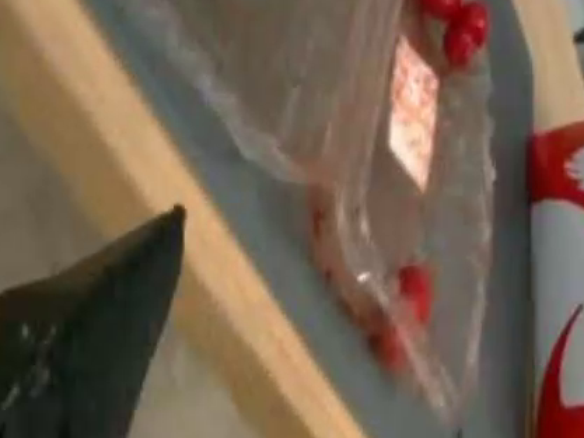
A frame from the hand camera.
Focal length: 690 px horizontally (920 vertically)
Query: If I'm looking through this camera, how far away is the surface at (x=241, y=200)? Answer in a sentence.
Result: Along the camera's viewing axis, the surface at (x=241, y=200) is 8.5in out.
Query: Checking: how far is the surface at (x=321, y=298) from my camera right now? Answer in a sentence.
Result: The surface at (x=321, y=298) is at a depth of 9.5in.
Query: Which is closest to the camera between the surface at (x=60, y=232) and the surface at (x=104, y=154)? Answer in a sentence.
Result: From the camera's viewpoint, the closer of the surface at (x=60, y=232) and the surface at (x=104, y=154) is the surface at (x=104, y=154).
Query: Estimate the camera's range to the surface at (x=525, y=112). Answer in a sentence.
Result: The range from the camera to the surface at (x=525, y=112) is 21.1in.
